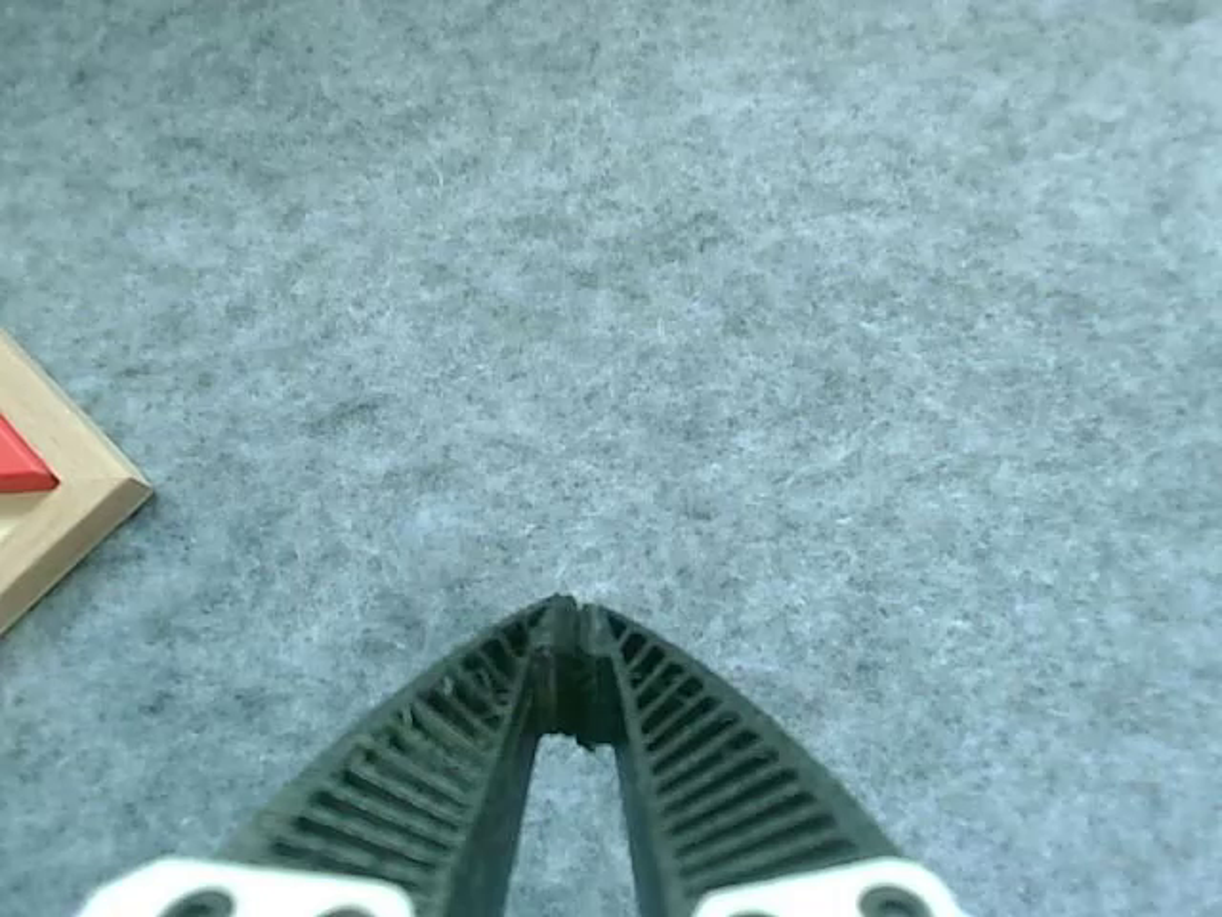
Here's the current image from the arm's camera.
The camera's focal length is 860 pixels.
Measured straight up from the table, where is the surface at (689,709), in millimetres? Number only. 49
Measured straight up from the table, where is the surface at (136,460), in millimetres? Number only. 0
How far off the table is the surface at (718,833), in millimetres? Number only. 63
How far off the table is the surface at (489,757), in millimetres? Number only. 56
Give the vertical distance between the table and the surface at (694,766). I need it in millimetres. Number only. 56
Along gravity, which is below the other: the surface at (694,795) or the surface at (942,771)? surface at (942,771)
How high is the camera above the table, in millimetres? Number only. 154
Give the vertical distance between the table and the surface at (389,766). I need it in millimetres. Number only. 60
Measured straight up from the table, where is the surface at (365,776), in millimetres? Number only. 62
